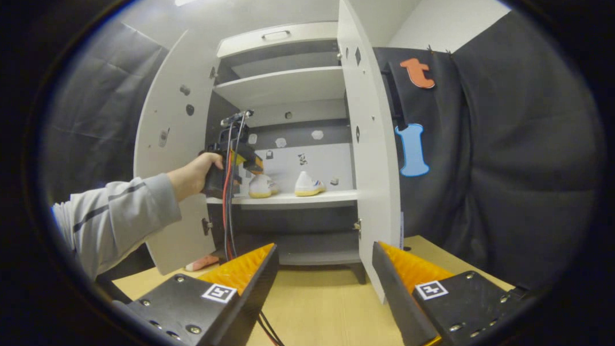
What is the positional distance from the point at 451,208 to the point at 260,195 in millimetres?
986

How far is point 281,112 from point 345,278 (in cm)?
79.1

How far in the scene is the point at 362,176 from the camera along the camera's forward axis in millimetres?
373

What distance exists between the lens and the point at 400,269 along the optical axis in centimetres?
9.7

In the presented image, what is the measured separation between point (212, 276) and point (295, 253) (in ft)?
1.467

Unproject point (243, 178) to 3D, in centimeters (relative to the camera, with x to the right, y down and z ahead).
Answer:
(-29.1, 2.7, 80.0)

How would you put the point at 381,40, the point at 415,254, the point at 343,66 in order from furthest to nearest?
the point at 381,40 > the point at 415,254 > the point at 343,66

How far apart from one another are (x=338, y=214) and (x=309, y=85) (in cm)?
58.0

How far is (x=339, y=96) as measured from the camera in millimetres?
729

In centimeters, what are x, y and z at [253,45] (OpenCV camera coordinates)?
(-21.8, -53.7, 50.8)

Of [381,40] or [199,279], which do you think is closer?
[199,279]

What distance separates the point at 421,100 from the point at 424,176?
0.472 metres

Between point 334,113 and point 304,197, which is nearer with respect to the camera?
point 304,197

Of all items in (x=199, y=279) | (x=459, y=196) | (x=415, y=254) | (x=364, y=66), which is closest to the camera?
(x=199, y=279)

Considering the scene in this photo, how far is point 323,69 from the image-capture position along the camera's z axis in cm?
51.3

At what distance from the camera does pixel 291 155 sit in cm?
77.6

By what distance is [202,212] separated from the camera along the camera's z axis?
47.6 cm

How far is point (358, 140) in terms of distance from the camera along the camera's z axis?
385 millimetres

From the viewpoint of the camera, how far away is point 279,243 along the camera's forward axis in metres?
0.579

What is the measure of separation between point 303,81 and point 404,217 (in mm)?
849

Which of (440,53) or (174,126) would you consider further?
(440,53)

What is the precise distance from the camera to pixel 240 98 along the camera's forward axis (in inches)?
26.96

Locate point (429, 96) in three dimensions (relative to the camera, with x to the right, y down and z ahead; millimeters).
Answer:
(674, -487, 778)
